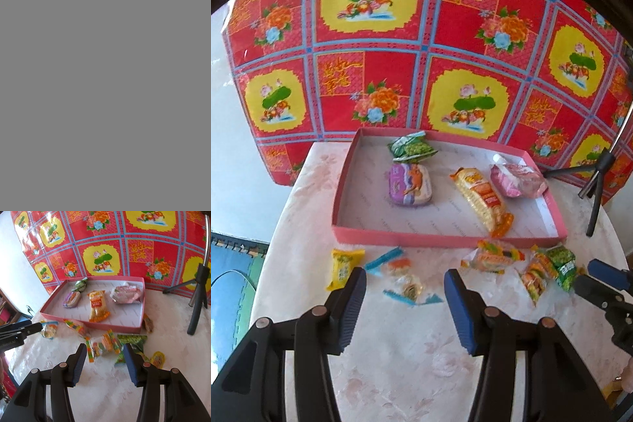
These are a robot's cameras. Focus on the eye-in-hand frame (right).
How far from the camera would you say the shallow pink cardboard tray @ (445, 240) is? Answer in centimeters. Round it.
18 centimeters
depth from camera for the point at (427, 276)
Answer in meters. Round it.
0.18 meters
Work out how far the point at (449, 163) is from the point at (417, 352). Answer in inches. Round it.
10 inches
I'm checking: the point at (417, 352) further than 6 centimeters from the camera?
yes
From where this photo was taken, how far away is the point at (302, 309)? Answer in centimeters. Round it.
14 centimeters
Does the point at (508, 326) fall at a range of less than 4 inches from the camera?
yes
